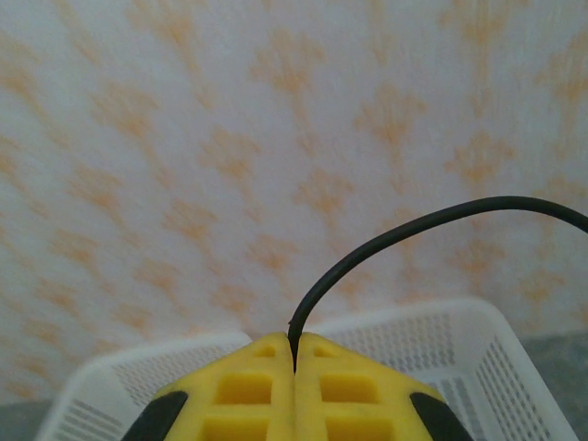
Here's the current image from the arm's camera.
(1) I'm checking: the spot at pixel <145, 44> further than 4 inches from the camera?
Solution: yes
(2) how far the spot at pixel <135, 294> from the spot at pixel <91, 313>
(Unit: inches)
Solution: The distance is about 3.2 inches.
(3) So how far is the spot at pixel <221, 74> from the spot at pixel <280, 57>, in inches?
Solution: It's about 1.9 inches.
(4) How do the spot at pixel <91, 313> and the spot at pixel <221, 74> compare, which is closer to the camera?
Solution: The spot at pixel <221, 74>, it seems.
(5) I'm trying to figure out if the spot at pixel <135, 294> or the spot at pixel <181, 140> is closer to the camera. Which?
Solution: Pretty sure it's the spot at pixel <181, 140>.
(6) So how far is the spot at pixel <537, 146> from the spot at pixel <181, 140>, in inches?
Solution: Just about 12.2 inches.
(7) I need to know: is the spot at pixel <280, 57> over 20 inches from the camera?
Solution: no
